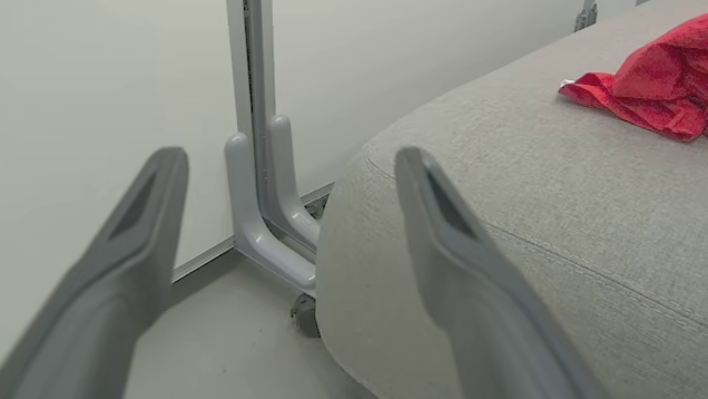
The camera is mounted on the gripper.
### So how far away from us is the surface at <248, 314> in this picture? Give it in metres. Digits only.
0.793

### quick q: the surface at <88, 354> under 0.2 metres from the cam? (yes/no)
Yes.

